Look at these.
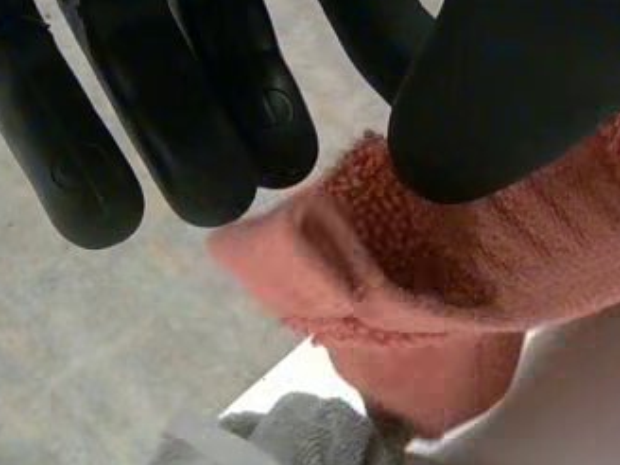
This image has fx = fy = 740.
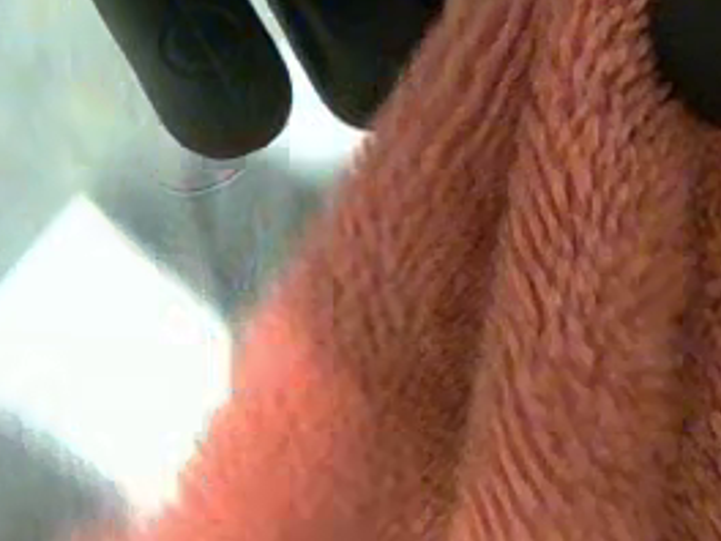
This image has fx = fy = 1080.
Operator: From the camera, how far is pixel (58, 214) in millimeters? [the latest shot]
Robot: 584 millimetres
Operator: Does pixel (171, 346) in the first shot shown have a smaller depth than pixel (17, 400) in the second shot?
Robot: no
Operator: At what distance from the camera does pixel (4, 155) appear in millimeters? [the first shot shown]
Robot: 634 millimetres
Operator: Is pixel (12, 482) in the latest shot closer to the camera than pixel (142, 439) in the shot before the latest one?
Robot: yes
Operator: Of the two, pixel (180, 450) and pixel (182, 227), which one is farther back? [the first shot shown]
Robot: pixel (182, 227)
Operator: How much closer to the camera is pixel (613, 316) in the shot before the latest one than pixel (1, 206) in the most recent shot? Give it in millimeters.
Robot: 140 millimetres
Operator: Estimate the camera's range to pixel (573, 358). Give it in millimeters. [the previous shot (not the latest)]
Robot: 428 millimetres
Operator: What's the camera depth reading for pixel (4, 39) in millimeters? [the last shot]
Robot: 549 millimetres
